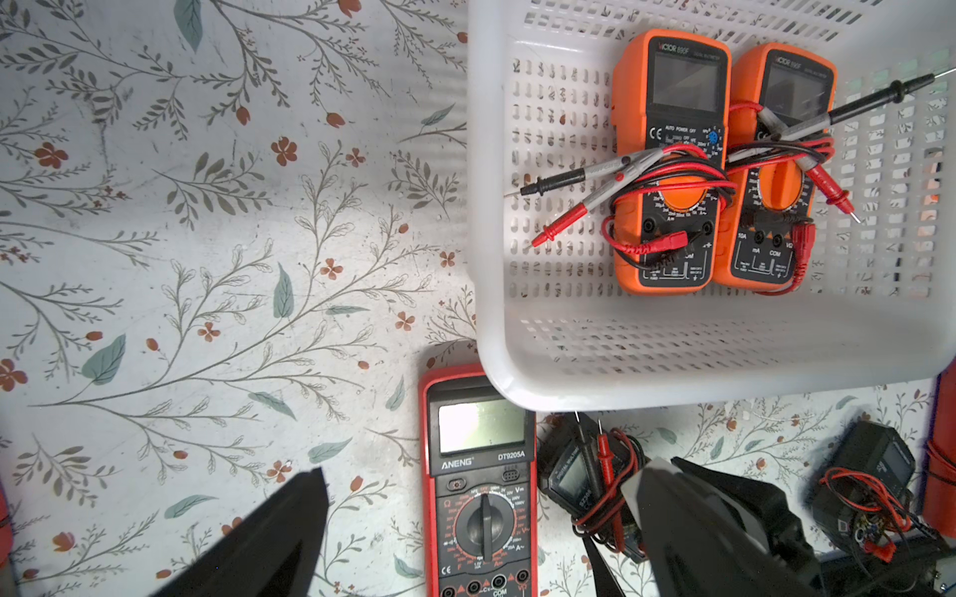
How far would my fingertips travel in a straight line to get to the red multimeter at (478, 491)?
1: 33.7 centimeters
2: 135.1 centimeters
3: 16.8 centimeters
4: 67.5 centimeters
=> 3
